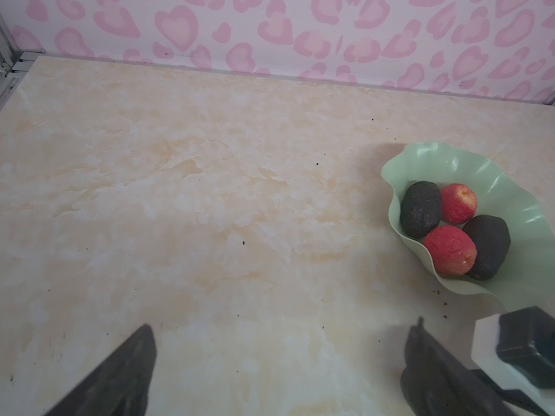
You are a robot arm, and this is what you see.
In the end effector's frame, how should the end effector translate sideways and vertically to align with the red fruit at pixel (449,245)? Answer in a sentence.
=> The in-plane displacement from the gripper axis to the red fruit at pixel (449,245) amounts to 20.4 cm to the right and 12.5 cm down.
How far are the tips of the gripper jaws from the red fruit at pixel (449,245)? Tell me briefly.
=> Around 31.3 cm, I'd say.
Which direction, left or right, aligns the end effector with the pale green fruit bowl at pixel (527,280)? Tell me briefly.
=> right
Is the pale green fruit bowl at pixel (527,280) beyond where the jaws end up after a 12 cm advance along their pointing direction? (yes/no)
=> Yes
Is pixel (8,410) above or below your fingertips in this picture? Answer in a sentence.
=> Pixel (8,410) appears below the fingertips in the picture.
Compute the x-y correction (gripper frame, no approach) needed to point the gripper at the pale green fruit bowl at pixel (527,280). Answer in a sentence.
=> It's 30.2 cm to the right and 16.3 cm down in the gripper's frame.
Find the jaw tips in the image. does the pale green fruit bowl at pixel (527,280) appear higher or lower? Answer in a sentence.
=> In the image, the pale green fruit bowl at pixel (527,280) appears higher than the jaw tips.
